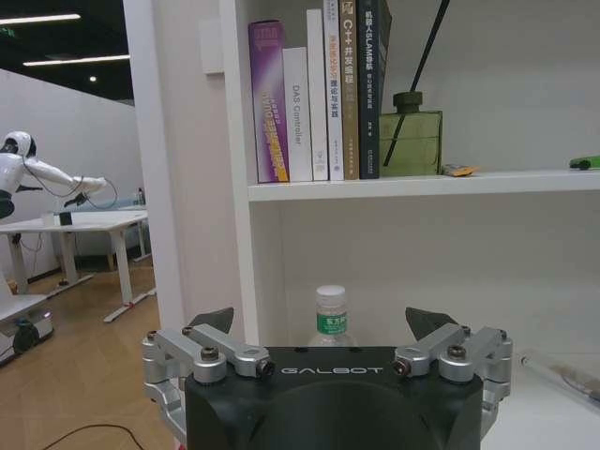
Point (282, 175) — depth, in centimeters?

That's 49.6 centimeters.

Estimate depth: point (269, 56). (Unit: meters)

Close to 0.469 meters.

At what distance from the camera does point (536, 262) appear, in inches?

Depth: 26.0 inches.

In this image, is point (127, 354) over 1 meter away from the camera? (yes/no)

yes

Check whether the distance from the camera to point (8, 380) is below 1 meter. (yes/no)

no

